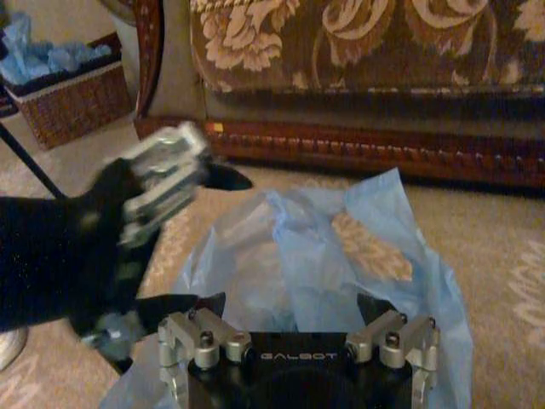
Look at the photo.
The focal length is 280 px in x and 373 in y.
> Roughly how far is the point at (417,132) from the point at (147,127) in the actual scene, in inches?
31.3 in
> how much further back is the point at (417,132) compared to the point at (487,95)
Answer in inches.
6.3 in
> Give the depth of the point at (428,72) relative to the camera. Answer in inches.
21.2 in
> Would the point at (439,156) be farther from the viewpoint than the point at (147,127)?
no
